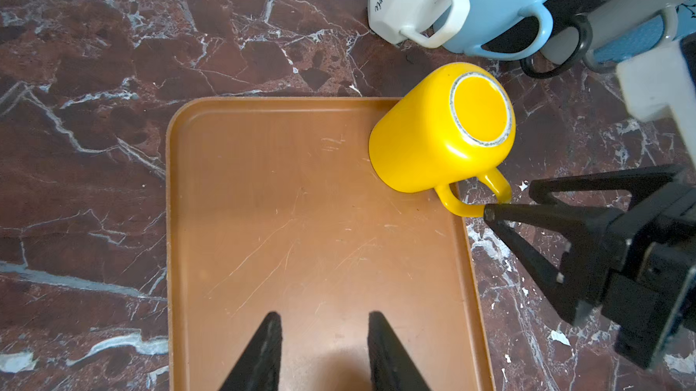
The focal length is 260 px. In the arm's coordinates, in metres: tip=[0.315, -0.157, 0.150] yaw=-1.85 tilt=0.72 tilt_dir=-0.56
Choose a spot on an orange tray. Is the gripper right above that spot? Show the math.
Orange tray: at (277, 188)
Spot straight below the gripper: (284, 279)
Error right in the image: about -0.009 m
Error up in the image: about 0.073 m
Image right, in the arm's axes = (cos(yaw), sin(yaw)) = (cos(-1.85), sin(-1.85)) = (-0.276, -0.961)
Image up, in the arm's axes = (-sin(yaw), cos(yaw)) = (0.961, -0.276)
Move = error right * image right + error up * image up = -0.009 * (-0.276, -0.961) + 0.073 * (0.961, -0.276) = (0.073, -0.011) m
New position = tip + move = (0.315, -0.157) + (0.073, -0.011) = (0.388, -0.168) m
Distance to move = sqrt(0.073^2 + (-0.011)^2) = 0.074 m
Lined up (within 0.02 m)? 0.074 >= 0.02, so no
